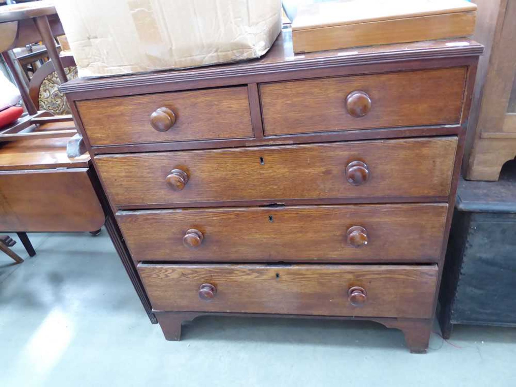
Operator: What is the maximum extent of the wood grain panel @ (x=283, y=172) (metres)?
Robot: In real life, the wood grain panel @ (x=283, y=172) is about 1.00 meters long.
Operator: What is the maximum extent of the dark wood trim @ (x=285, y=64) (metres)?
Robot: In real life, the dark wood trim @ (x=285, y=64) is about 1.07 meters long.
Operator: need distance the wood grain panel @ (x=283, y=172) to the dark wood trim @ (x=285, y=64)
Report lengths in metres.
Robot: The actual distance between the wood grain panel @ (x=283, y=172) and the dark wood trim @ (x=285, y=64) is close to 0.31 meters.
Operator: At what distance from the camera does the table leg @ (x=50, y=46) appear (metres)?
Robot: The range from the camera to the table leg @ (x=50, y=46) is 1.62 meters.
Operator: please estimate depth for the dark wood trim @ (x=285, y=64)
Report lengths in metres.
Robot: Relative to the camera, the dark wood trim @ (x=285, y=64) sits at a depth of 1.23 meters.
